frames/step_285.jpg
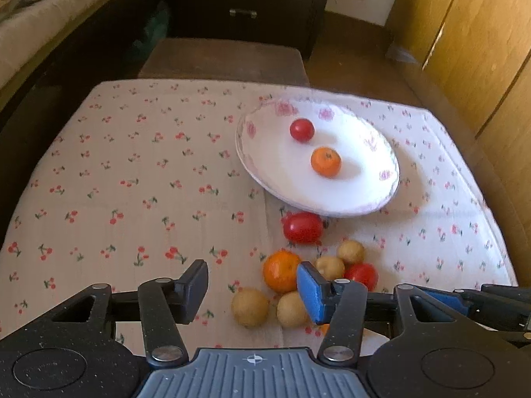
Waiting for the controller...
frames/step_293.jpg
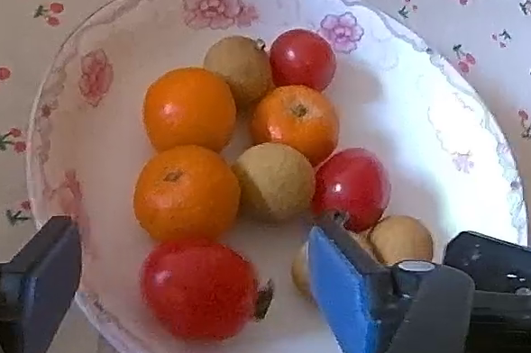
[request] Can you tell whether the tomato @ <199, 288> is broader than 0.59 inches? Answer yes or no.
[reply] Yes
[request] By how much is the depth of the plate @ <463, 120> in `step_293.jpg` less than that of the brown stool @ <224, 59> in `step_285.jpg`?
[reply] 7 inches
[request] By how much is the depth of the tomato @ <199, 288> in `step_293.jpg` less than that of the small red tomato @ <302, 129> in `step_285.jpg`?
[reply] 5 inches
